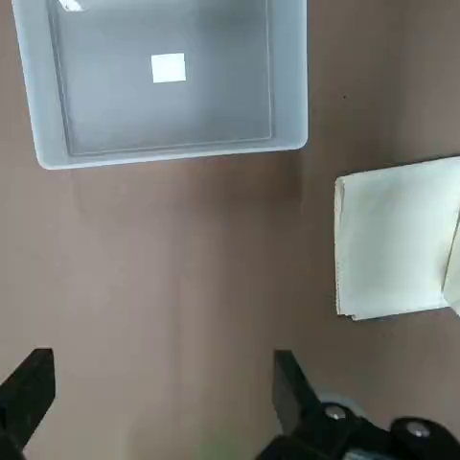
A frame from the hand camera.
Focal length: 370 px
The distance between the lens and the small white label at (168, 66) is 0.515 meters.
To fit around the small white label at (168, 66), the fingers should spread 0.045 meters.
